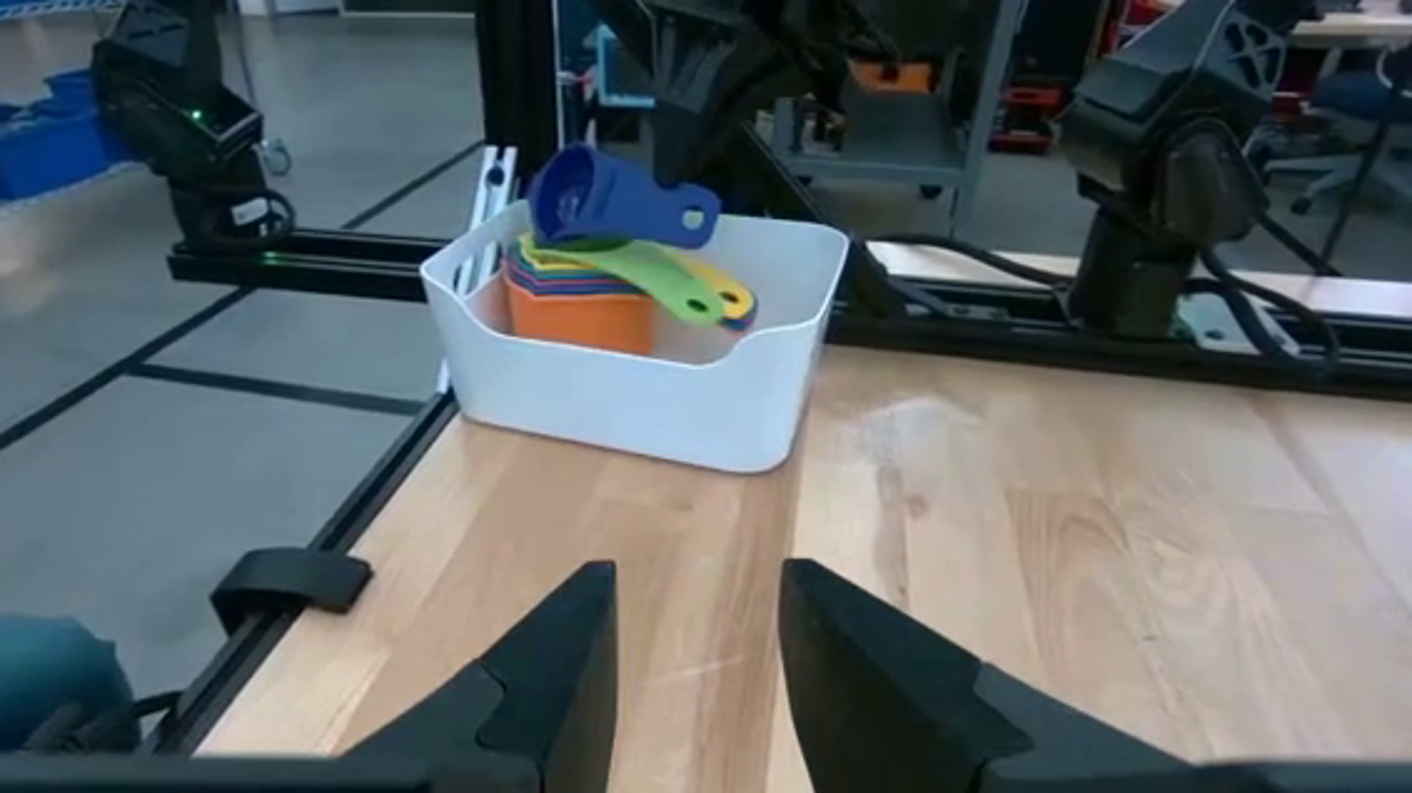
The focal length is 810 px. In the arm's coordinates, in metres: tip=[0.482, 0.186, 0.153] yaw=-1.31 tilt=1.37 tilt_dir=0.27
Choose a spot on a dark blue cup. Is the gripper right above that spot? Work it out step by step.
Dark blue cup: pixel (602, 193)
Going straight down, the gripper lands: below the picture
Offset right in the picture ≈ -0.019 m
Offset up in the picture ≈ 0.316 m
Picture right, in the arm's axes = (cos(yaw), sin(yaw)) = (cos(-1.31), sin(-1.31)) = (0.258, -0.966)
Picture up, in the arm's axes = (-sin(yaw), cos(yaw)) = (0.966, 0.258)
Move = offset right × picture right + offset up × picture up = -0.019 × (0.258, -0.966) + 0.316 × (0.966, 0.258) = (0.300, 0.100) m
New position = tip + move = (0.482, 0.186) + (0.300, 0.100) = (0.782, 0.286) m
Distance to move = √(0.300² + 0.100²) = 0.316 m
Lined up (within 0.02 m)? 0.316 ≥ 0.02, so no
